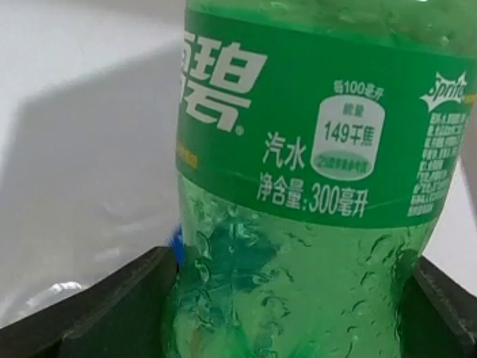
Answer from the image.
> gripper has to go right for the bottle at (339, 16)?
Yes.
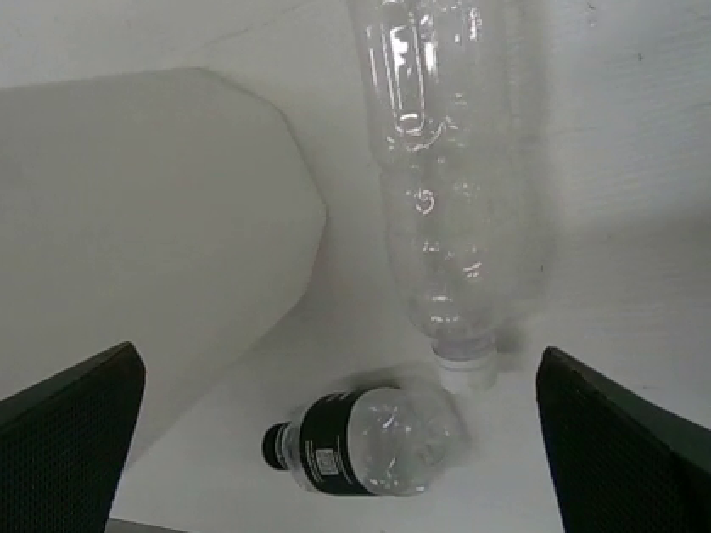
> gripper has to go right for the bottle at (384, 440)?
Yes.
